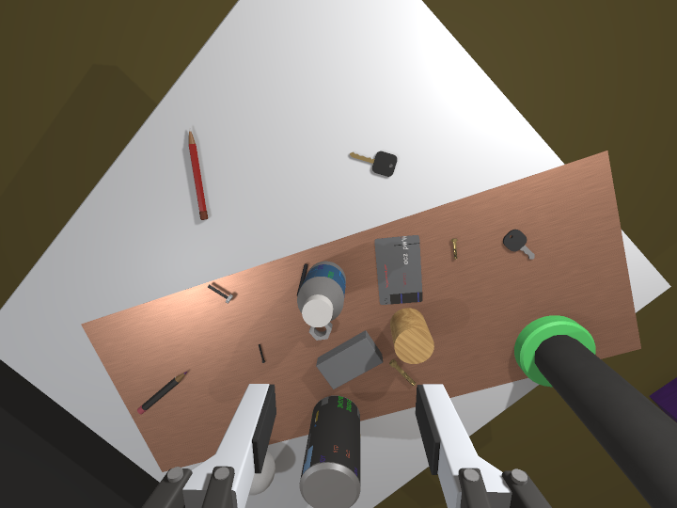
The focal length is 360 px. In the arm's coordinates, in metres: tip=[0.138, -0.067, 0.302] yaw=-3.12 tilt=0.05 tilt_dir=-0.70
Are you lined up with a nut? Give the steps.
Nut: pixel (320, 334)
Where the gripper would land: (353, 249)
Error right in the image ~ -0.043 m
Error up in the image ~ -0.111 m
Image right, in the arm's axes = (cos(yaw), sin(yaw)) = (cos(-3.12), sin(-3.12)) = (-1.000, -0.022)
Image up, in the arm's axes = (-sin(yaw), cos(yaw)) = (0.022, -1.000)
Move = error right * image right + error up * image up = -0.043 * (-1.000, -0.022) + (-0.111) * (0.022, -1.000) = (0.041, 0.112) m
Target = tip + move = (0.138, -0.067) + (0.041, 0.112) = (0.179, 0.045) m
Distance to move = sqrt(0.041**2 + 0.112**2) = 0.119 m
Lined up (within 0.02 m)? 0.119 >= 0.02, so no
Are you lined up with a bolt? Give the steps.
Bolt: pixel (454, 247)
Where the gripper would land: (353, 249)
Error right in the image ~ 0.120 m
Error up in the image ~ 0.002 m
Image right, in the arm's axes = (cos(yaw), sin(yaw)) = (cos(-3.12), sin(-3.12)) = (-1.000, -0.022)
Image up, in the arm's axes = (-sin(yaw), cos(yaw)) = (0.022, -1.000)
Move = error right * image right + error up * image up = 0.120 * (-1.000, -0.022) + 0.002 * (0.022, -1.000) = (-0.120, -0.005) m
Target = tip + move = (0.138, -0.067) + (-0.120, -0.005) = (0.018, -0.072) m
Distance to move = sqrt((-0.120)**2 + (-0.005)**2) = 0.120 m
Lined up (within 0.02 m)? 0.120 >= 0.02, so no
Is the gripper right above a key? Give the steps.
Key: pixel (380, 163)
Where the gripper would land: (353, 249)
Error right in the image ~ 0.030 m
Error up in the image ~ 0.101 m
Image right, in the arm's axes = (cos(yaw), sin(yaw)) = (cos(-3.12), sin(-3.12)) = (-1.000, -0.022)
Image up, in the arm's axes = (-sin(yaw), cos(yaw)) = (0.022, -1.000)
Move = error right * image right + error up * image up = 0.030 * (-1.000, -0.022) + 0.101 * (0.022, -1.000) = (-0.028, -0.102) m
Target = tip + move = (0.138, -0.067) + (-0.028, -0.102) = (0.110, -0.169) m
Distance to move = sqrt((-0.028)**2 + (-0.102)**2) = 0.106 m
Lined up (within 0.02 m)? 0.106 >= 0.02, so no
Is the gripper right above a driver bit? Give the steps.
Driver bit: pixel (302, 277)
Where the gripper would land: (353, 249)
Error right in the image ~ -0.065 m
Error up in the image ~ -0.035 m
Image right, in the arm's axes = (cos(yaw), sin(yaw)) = (cos(-3.12), sin(-3.12)) = (-1.000, -0.022)
Image up, in the arm's axes = (-sin(yaw), cos(yaw)) = (0.022, -1.000)
Move = error right * image right + error up * image up = -0.065 * (-1.000, -0.022) + (-0.035) * (0.022, -1.000) = (0.064, 0.036) m
Target = tip + move = (0.138, -0.067) + (0.064, 0.036) = (0.202, -0.031) m
Distance to move = sqrt(0.064**2 + 0.036**2) = 0.073 m
Lined up (within 0.02 m)? 0.073 >= 0.02, so no
